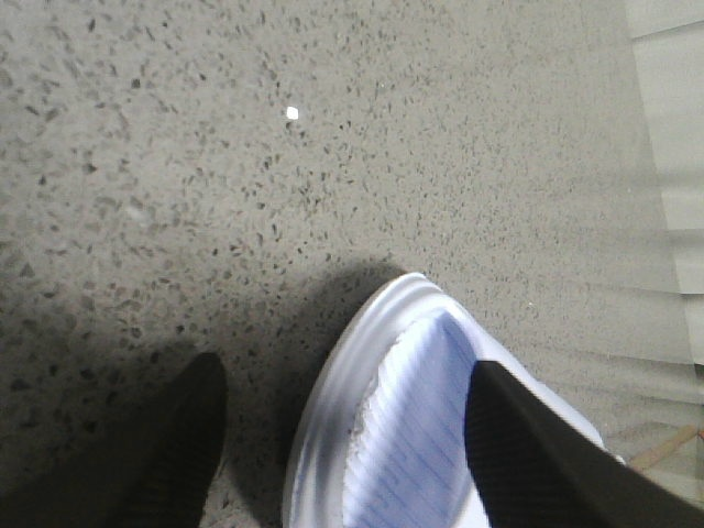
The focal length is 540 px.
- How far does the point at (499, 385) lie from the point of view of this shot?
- Maybe 10.1cm.
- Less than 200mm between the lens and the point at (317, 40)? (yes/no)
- yes
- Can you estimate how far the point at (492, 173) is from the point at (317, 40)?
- roughly 12.7cm
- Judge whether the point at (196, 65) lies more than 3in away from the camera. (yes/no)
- yes
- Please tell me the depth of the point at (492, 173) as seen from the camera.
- Its depth is about 26.0cm.
